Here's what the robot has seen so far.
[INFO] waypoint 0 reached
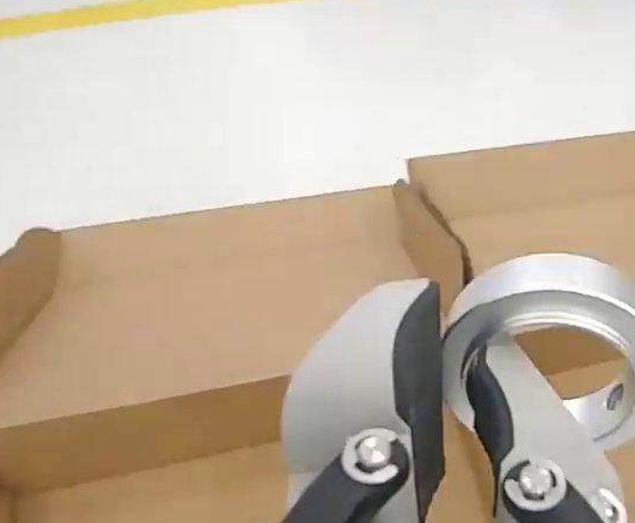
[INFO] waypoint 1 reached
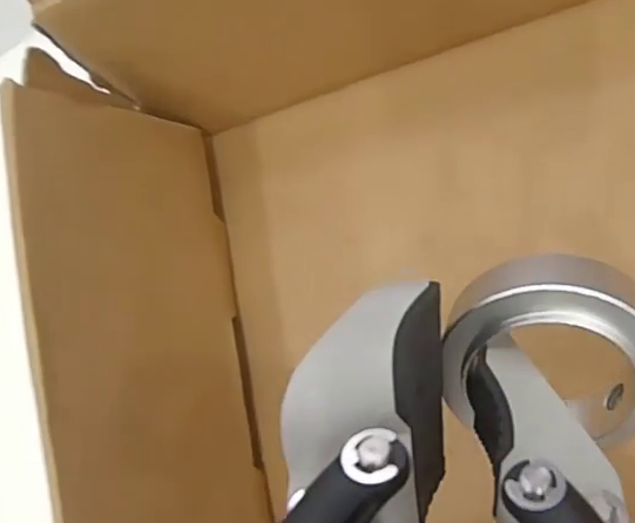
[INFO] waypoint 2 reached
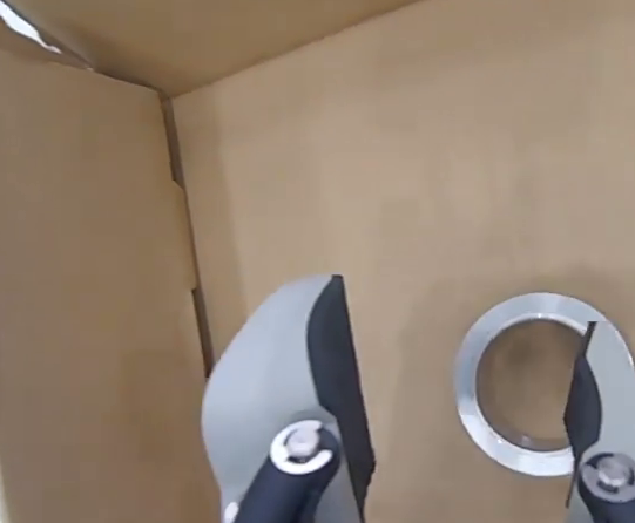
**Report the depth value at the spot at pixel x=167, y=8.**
0.6 feet.

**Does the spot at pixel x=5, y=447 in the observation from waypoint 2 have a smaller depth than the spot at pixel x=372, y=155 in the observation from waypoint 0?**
Yep.

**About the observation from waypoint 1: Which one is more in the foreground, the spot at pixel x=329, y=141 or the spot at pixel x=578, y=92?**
The spot at pixel x=578, y=92.

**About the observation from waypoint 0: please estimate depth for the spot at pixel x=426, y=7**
6.1 feet.

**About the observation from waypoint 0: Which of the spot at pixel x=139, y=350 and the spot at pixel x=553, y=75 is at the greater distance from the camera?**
The spot at pixel x=553, y=75.

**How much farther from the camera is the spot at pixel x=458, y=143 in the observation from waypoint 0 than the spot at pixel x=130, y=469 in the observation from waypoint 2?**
4.5 feet.

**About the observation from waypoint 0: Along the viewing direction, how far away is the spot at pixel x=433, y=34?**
5.9 feet.

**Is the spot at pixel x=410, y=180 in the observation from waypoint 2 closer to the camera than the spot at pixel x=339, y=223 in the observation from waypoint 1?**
Yep.

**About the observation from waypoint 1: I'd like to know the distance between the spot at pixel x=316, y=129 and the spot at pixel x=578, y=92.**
0.3 feet.

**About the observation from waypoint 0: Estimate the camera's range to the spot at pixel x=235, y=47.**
5.9 feet.

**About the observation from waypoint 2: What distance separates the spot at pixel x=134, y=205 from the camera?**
0.7 feet.

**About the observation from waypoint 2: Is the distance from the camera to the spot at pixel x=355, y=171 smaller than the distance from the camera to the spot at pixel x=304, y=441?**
Nope.

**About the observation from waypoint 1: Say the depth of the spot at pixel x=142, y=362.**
0.6 feet.

